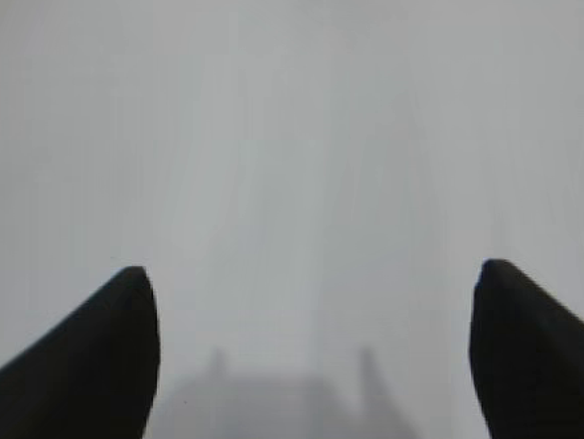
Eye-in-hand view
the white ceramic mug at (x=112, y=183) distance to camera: no white ceramic mug in this image
the plain white table at (x=337, y=136) distance to camera: 35.9cm
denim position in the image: not found
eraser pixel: eraser not visible
